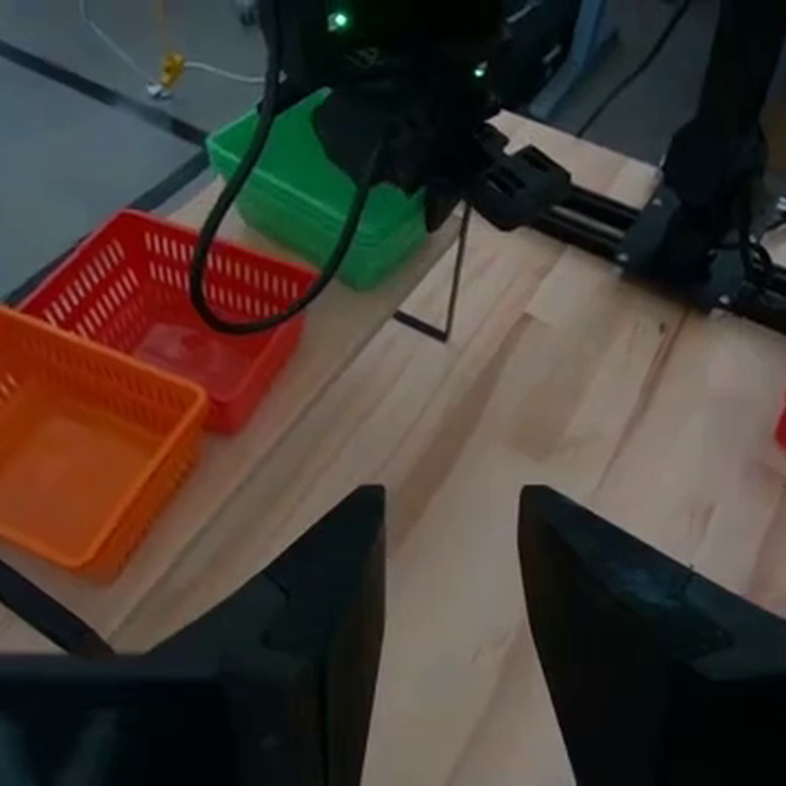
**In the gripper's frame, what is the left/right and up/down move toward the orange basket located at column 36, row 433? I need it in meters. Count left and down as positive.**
(+0.233, +0.111)

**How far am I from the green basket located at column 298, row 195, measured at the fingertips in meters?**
0.383

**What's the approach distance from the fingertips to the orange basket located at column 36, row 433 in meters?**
0.301

